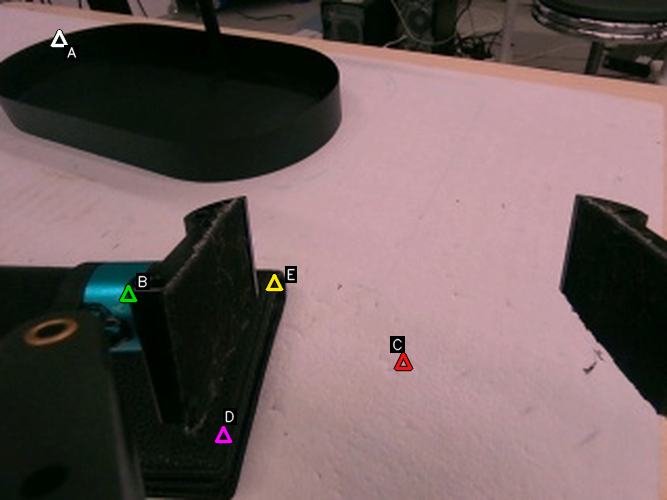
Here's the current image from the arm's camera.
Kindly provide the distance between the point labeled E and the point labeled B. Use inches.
Measured in 3D, the distance from the point labeled E to the point labeled B is 5.0 inches.
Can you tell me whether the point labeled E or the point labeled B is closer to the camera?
For the point labeled E versus the point labeled B, closer to the camera is the point labeled B.
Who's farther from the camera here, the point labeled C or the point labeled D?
Between the point labeled C and the point labeled D, the one lying at greater depth is the point labeled C.
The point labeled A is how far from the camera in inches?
The image puts the point labeled A at a depth of 16.7 inches.
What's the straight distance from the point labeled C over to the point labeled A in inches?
The segment joining the point labeled C and the point labeled A has a length of 17.0 inches.
